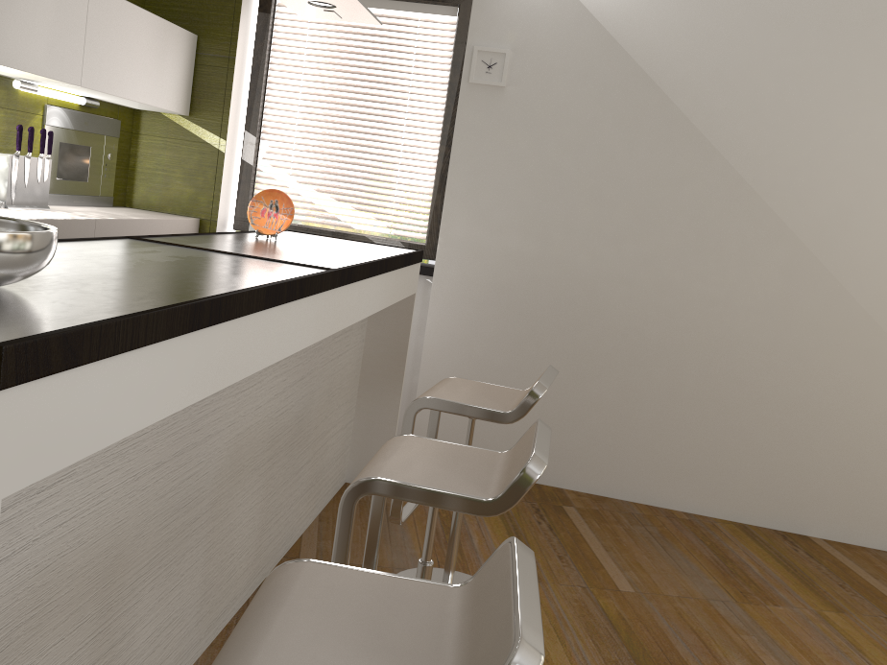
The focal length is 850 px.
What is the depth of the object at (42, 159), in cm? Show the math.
Edges: (43, 128), (40, 182)
Physical span ≈ 23.5 cm
Apparent span = √((43 − 40)² + (182 − 128)²) = 54 px
Depth = focal length × physical span / apparent span = 850 × 23.5 / 54 = 369.9 cm
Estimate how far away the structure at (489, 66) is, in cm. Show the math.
Edges: (471, 64), (508, 68)
Physical span ≈ 18.4 cm
Apparent span = √((508 − 471)² + (68 − 64)²) = 37 px
Depth = focal length × physical span / apparent span = 850 × 18.4 / 37 = 422.7 cm
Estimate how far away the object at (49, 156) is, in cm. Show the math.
Edges: (50, 130), (47, 181)
Physical span ≈ 22.6 cm
Apparent span = √((50 − 47)² + (181 − 130)²) = 51 px
Depth = focal length × physical span / apparent span = 850 × 22.6 / 51 = 376.7 cm
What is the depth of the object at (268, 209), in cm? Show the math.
Edges: (246, 212), (294, 212)
Physical span ≈ 18.3 cm
Apparent span = 294 − 246 = 48 px
Depth = focal length × physical span / apparent span = 850 × 18.3 / 48 = 324.1 cm
